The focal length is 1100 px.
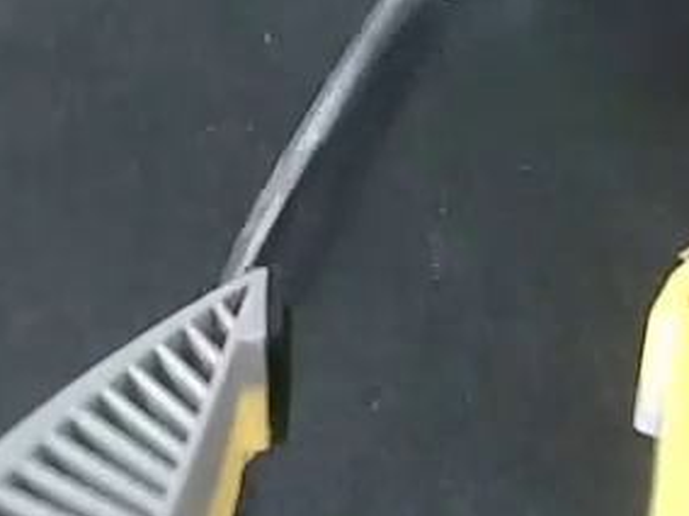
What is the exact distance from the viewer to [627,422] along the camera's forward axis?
178 millimetres

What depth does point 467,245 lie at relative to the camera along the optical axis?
0.177 metres

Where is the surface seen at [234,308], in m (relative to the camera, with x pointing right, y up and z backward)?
(-0.012, -0.006, -0.126)

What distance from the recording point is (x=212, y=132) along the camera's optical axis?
0.594 ft

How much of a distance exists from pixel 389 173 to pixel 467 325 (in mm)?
28

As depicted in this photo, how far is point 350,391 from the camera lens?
18.6cm

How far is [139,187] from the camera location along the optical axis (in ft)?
0.608

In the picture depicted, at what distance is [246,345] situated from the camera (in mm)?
118

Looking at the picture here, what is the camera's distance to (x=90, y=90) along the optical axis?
0.184 m

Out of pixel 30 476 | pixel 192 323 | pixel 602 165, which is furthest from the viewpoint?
pixel 602 165

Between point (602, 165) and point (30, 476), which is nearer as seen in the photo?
point (30, 476)

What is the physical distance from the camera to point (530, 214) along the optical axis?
0.174 meters

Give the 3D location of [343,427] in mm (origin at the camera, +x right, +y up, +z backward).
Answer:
(0, -28, -187)

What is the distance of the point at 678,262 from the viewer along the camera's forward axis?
0.172 meters

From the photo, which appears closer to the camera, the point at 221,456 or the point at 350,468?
the point at 221,456

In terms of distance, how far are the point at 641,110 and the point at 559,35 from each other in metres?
0.017

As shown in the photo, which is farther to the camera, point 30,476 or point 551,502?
point 551,502

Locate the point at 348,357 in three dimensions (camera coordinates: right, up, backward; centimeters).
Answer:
(0.1, -1.6, -18.4)

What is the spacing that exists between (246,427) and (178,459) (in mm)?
16

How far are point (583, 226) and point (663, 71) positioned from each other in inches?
1.06

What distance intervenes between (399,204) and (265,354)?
0.061 m

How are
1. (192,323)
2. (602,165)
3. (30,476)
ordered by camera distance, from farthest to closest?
1. (602,165)
2. (192,323)
3. (30,476)
